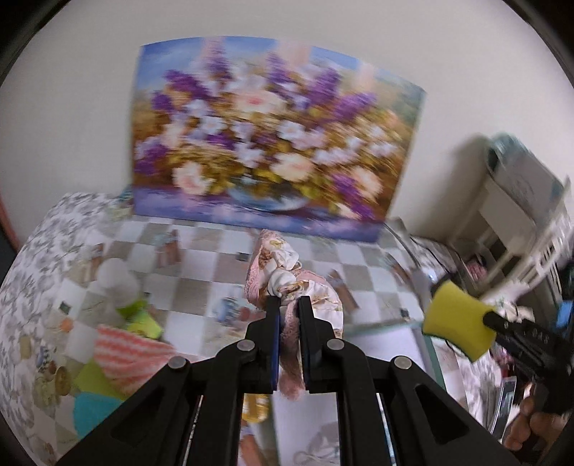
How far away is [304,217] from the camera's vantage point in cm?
46.8

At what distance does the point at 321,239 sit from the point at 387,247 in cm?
18.2

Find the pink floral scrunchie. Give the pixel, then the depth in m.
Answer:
(287,276), 0.126 m

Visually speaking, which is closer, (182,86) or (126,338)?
(126,338)

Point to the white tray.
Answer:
(394, 344)

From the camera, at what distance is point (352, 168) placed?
1.354ft

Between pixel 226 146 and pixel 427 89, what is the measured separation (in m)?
0.465

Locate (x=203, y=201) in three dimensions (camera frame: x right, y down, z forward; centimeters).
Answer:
(-17.2, -9.4, 43.3)

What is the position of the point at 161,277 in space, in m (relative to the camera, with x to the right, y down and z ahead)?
(-0.221, 0.055, 0.345)

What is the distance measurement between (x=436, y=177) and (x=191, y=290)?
645 millimetres

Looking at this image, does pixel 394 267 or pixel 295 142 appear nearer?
pixel 295 142

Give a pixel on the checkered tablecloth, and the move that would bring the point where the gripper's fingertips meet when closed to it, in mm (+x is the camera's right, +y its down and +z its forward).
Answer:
[201,258], offset (-158, -12, 261)

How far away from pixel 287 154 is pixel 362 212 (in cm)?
20.8

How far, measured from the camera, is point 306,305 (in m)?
0.105

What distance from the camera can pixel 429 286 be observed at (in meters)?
0.409

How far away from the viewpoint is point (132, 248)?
370 mm

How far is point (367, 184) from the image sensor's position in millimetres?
432

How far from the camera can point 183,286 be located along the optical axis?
13.54 inches

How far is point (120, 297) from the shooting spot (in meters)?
0.225

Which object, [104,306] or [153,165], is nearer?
[104,306]
